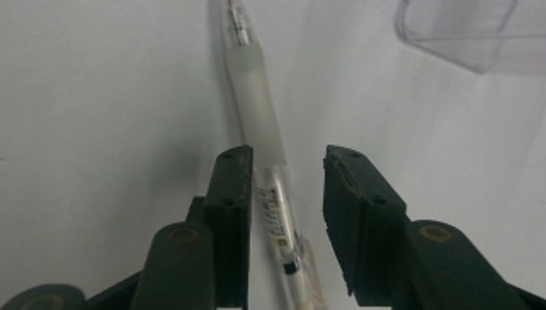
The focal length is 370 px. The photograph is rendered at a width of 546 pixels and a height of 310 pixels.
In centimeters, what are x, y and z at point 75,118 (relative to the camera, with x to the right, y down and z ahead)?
(-5.6, -1.0, 10.2)

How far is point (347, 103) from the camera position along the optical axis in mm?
140

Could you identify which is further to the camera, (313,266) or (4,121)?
(313,266)

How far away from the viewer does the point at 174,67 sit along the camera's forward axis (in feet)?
0.362

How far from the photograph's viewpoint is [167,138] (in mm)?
115

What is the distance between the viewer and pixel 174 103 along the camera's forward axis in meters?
0.113

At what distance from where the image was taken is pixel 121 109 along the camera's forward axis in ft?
0.352

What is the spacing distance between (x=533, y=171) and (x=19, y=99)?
23.0 cm

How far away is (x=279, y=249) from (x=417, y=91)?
0.276ft

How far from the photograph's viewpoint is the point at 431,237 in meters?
0.067

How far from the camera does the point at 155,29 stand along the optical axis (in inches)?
4.15

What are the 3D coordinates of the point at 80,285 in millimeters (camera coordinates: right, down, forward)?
(-62, 42, 115)

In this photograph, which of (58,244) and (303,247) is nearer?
(58,244)

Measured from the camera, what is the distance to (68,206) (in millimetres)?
108

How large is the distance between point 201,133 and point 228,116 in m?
0.011

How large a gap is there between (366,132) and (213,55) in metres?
0.068

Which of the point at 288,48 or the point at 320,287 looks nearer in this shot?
the point at 288,48
